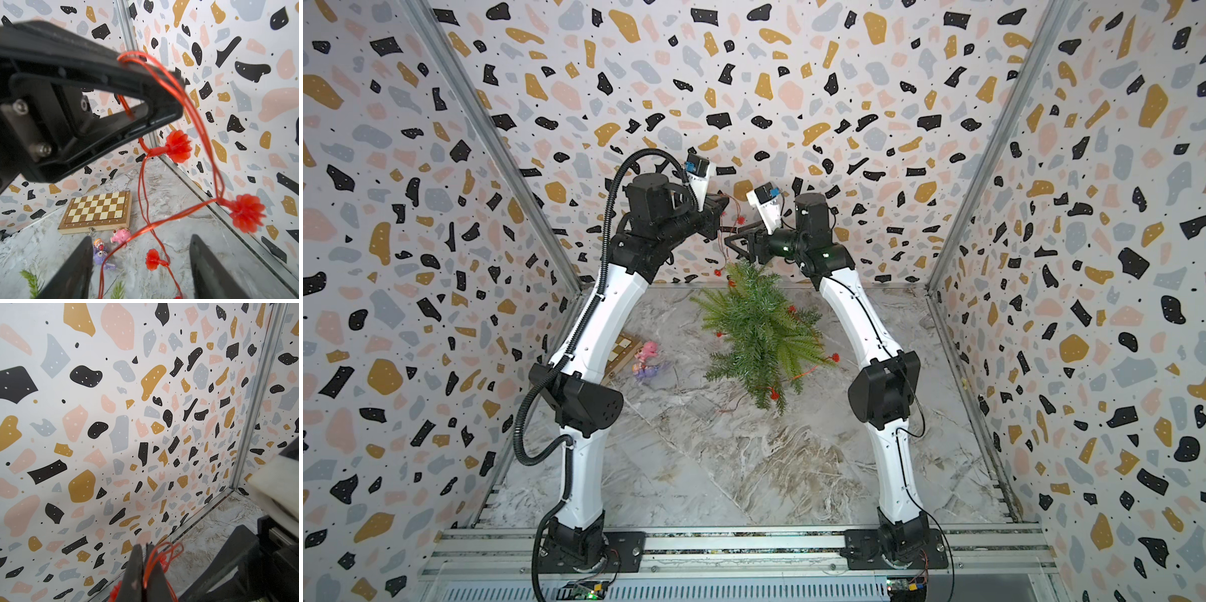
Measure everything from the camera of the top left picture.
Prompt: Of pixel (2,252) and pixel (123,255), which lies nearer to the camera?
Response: pixel (123,255)

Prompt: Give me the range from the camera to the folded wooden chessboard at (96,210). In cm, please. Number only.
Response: 56.6

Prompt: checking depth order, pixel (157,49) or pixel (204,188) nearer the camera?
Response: pixel (157,49)

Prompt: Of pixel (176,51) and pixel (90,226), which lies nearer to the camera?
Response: pixel (176,51)

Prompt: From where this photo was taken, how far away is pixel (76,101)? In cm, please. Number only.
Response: 9.0

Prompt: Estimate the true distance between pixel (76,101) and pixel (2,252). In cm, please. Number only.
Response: 75.2

